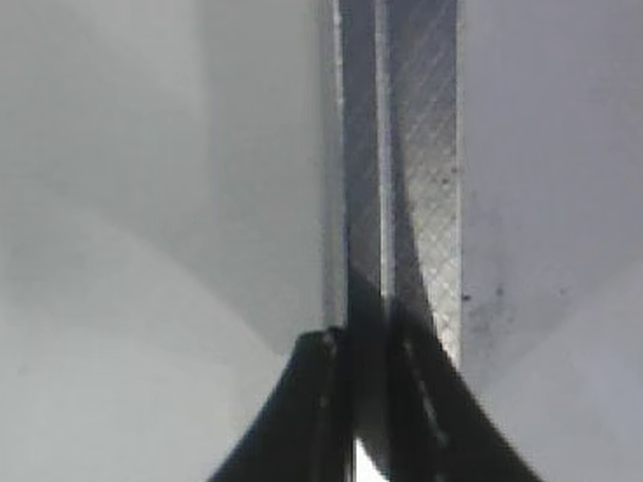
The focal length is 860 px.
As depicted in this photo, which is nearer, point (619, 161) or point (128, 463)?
point (619, 161)

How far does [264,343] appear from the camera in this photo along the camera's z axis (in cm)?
14.6

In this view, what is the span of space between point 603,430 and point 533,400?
1.5 cm

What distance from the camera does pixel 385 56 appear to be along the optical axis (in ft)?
0.407

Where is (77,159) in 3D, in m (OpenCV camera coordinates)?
(-0.037, -0.012, 0.131)

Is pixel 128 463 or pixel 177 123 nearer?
pixel 177 123

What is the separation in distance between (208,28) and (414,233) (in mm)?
44

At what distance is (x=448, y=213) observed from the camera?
13.2 cm

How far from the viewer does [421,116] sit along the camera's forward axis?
0.417 ft

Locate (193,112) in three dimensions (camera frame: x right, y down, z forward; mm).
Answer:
(-19, -19, 129)

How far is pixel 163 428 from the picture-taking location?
15.1 centimetres

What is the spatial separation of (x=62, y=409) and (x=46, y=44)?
0.061 meters

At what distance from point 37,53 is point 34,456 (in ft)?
0.226

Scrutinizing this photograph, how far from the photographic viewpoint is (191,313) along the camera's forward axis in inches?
5.62

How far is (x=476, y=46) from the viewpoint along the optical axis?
125 millimetres

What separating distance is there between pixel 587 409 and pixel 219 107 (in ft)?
0.265

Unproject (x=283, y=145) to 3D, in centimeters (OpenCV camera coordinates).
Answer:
(-0.6, -1.5, 13.3)

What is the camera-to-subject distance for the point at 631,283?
0.141m

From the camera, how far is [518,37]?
12.5 centimetres

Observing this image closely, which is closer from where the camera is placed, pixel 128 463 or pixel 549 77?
pixel 549 77

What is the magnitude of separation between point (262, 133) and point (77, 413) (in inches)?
2.26
